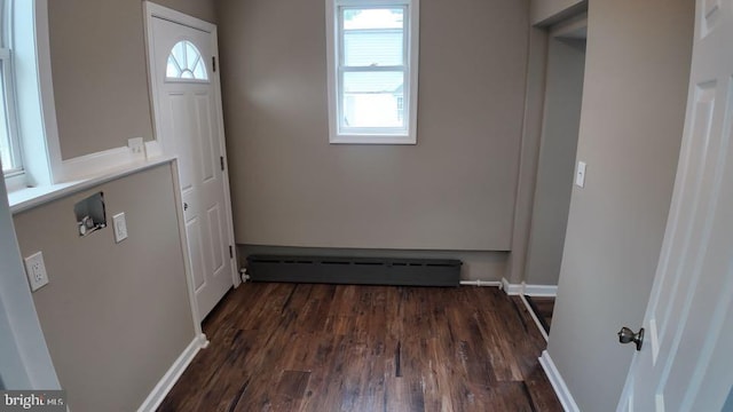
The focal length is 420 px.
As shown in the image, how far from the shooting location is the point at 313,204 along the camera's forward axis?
11.6ft

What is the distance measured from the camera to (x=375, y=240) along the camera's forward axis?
3.59 meters

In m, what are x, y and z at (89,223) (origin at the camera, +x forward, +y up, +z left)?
(1.80, -0.08, 1.18)

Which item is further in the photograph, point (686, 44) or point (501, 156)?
point (501, 156)

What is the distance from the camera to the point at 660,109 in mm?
1477

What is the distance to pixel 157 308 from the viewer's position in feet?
7.51

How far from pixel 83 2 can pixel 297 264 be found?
2400 mm

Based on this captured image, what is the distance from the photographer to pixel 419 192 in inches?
136

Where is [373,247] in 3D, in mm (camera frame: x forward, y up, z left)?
(3613, -359, -64)

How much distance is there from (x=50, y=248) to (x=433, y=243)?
265 centimetres

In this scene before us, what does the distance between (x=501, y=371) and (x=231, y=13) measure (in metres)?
3.13

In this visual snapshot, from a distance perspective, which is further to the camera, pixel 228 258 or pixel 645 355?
pixel 228 258

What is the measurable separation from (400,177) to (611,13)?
1.88m

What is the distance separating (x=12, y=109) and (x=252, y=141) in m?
1.87

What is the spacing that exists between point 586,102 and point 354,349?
197 centimetres

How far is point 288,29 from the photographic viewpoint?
3199 mm

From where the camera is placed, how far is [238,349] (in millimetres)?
2738

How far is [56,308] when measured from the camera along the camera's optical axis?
1.58 m

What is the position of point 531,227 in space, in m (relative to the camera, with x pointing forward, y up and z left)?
(3.35, -0.17, -1.32)

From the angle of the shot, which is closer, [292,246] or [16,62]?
[16,62]

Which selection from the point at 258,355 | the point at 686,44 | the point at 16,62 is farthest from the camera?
the point at 258,355

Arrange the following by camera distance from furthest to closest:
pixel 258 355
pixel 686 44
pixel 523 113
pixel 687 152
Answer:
pixel 523 113
pixel 258 355
pixel 686 44
pixel 687 152

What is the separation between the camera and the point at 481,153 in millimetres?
3330
